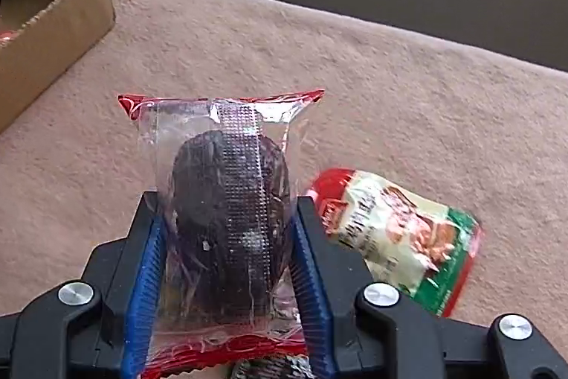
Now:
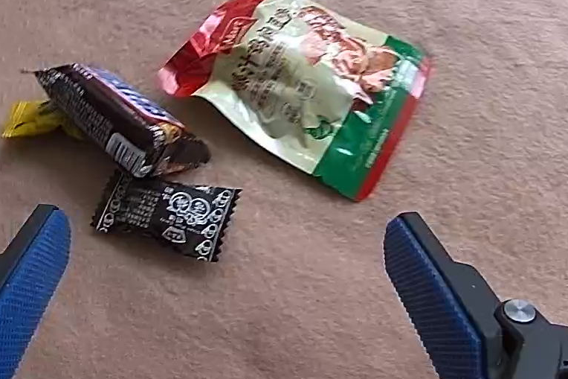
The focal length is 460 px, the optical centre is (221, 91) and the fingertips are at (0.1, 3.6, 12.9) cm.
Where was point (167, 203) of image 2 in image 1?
[292, 363]
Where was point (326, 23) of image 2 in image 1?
[401, 203]
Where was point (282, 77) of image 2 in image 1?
[372, 256]
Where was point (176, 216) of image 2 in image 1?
[299, 372]
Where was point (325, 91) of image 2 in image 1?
[405, 265]
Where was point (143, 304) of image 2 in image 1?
out of view
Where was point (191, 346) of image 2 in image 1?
out of view
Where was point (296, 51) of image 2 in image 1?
[382, 233]
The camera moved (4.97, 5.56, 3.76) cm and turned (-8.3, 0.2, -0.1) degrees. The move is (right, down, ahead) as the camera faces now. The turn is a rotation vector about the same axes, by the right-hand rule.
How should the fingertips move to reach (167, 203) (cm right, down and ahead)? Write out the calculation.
Match in image 1: (292, 363)
Lens distortion: too large to triangulate
Depth ≈ 15.7 cm
Right of the camera = (x - centre x) × depth / focal length = (167 - 221) × 15.7 / 460 = -1.8 cm
Down from the camera = (y - centre y) × depth / focal length = (203 - 91) × 15.7 / 460 = 3.8 cm
Offset = (right, down, depth) - fingertips = (-1.8, 3.8, 15.7) - (0.1, 3.6, 12.9) = (-1.9, 0.2, 2.8) cm
Is that point where the fingertips would close? no
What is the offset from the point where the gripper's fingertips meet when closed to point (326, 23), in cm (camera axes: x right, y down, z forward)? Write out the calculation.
Match in image 1: (401, 203)
Lens distortion: too large to triangulate
Depth ≈ 19.4 cm
Right of the camera = (x - centre x) × depth / focal length = (326 - 221) × 19.4 / 460 = 4.4 cm
Down from the camera = (y - centre y) × depth / focal length = (23 - 91) × 19.4 / 460 = -2.9 cm
Offset = (right, down, depth) - fingertips = (4.4, -2.9, 19.4) - (0.1, 3.6, 12.9) = (4.3, -6.5, 6.5) cm
Is that point where the fingertips would close? no
